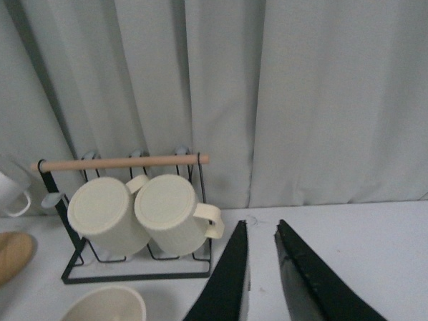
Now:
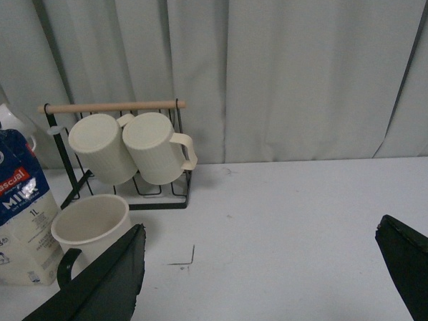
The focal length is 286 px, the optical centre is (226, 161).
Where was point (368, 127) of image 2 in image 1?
[419, 171]
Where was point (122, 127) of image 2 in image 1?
[133, 194]
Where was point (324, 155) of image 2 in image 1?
[364, 198]
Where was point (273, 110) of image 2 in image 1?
[310, 155]
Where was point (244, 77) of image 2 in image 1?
[278, 121]
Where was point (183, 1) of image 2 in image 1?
[207, 35]
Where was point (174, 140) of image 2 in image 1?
[198, 214]
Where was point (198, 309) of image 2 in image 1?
out of view
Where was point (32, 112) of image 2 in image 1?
[26, 160]
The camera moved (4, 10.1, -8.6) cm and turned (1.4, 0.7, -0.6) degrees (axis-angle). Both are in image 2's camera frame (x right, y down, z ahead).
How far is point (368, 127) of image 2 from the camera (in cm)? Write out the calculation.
Same point in image 1: (419, 171)
Lens distortion: small
Corrected for the turn = (419, 171) rotated by (-1.4, -0.7, 0.6) degrees = (414, 180)
Parallax in y = 180 - 127 = 53 px
Pixels from centre = 180 - 161 = 19 px
Depth = (focal length · move down - pixels from centre · move ahead) / parallax = (286 · 10.1 - 19 · (-8.6)) / 53 = (2888.6 - (-163.4)) / 53 = 3052 / 53 = 57.6 cm
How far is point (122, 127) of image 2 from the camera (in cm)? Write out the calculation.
Same point in image 1: (133, 194)
Lens distortion: small
Corrected for the turn = (133, 194) rotated by (-1.4, -0.7, 0.6) degrees = (128, 200)
Parallax in y = 200 - 127 = 73 px
Pixels from centre = 200 - 161 = 39 px
Depth = (focal length · move down - pixels from centre · move ahead) / parallax = (286 · 10.1 - 39 · (-8.6)) / 73 = (2888.6 - (-335.4)) / 73 = 3224 / 73 = 44.2 cm
